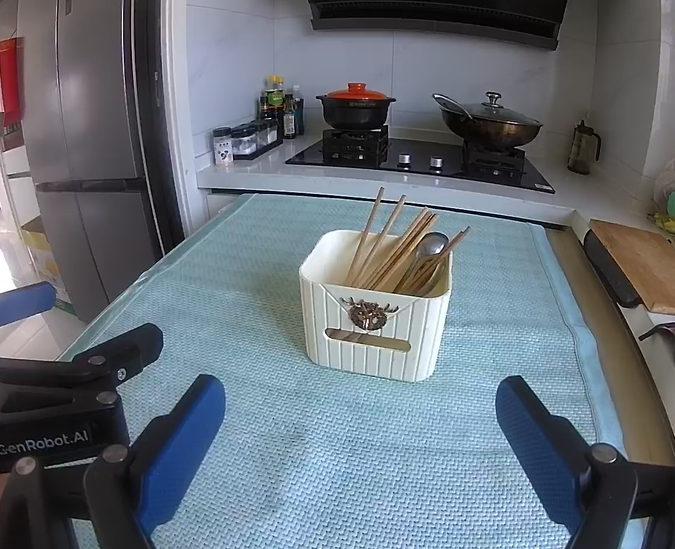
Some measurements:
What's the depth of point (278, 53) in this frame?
Close to 49.2 inches.

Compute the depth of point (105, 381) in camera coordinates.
Estimated at 4.3 inches.

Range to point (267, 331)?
Somewhere near 19.5 inches.

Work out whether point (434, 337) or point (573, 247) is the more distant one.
Point (573, 247).

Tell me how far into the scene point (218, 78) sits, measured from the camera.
The camera is 37.9 inches from point (218, 78).

